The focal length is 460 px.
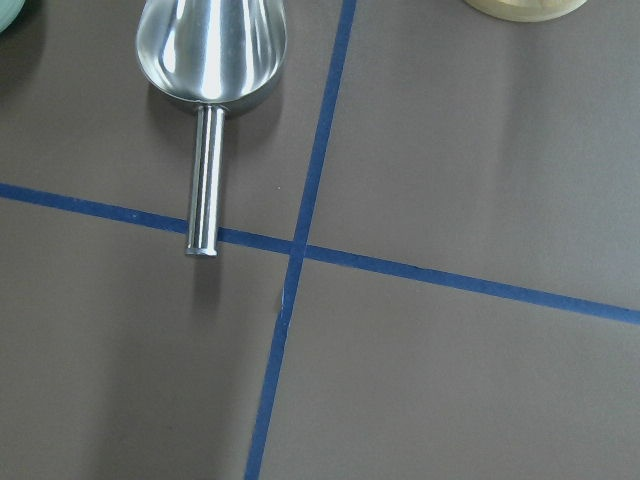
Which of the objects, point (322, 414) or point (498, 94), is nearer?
point (322, 414)

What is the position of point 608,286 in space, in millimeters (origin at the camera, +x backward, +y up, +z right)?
(-340, -35, 212)

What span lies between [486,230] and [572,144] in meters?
0.094

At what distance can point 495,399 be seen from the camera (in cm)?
32.9

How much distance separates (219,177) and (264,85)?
0.218ft

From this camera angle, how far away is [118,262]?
32.5 cm

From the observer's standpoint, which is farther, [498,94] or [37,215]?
[498,94]

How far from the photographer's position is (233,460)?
0.318 meters

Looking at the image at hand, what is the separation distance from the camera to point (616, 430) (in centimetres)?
33.2

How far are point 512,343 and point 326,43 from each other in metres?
0.258

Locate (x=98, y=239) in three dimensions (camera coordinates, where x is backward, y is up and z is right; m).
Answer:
(-0.325, -0.001, -0.157)

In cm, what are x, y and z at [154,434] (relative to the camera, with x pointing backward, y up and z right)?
(-31.7, -13.4, -11.4)

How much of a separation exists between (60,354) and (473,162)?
0.323 metres

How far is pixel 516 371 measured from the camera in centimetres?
33.2

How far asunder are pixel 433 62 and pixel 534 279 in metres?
0.177

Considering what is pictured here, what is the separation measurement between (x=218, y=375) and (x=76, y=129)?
0.202 meters

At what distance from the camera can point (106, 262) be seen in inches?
12.77

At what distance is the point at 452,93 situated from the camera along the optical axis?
34.6cm

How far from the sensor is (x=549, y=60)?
13.85 inches

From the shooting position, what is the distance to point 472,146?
13.52 inches
